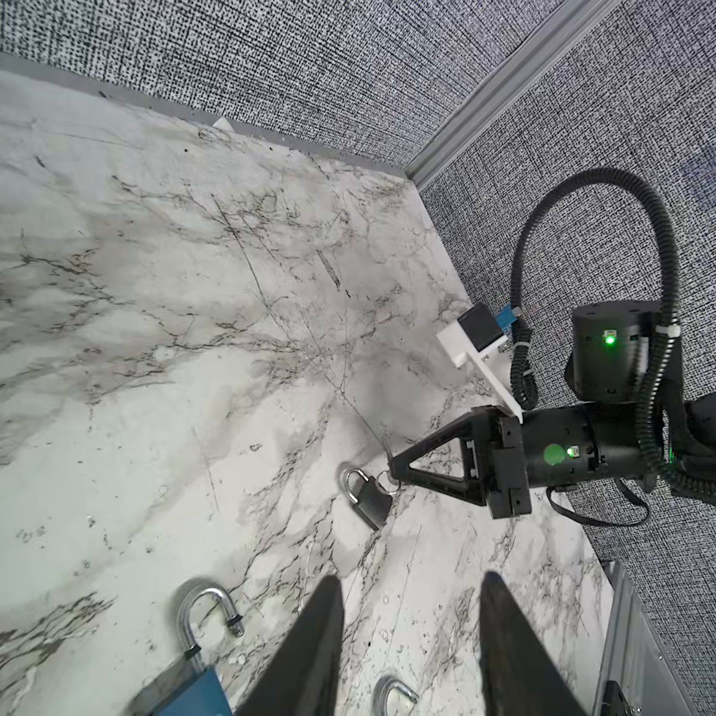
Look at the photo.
[INFO] the grey padlock at (370, 500) forward offset from the gripper tips along the gripper's pointing direction: 0.191 meters.
[INFO] the grey padlock at (370, 500) lateral displacement relative to the gripper: 0.029 meters to the left.
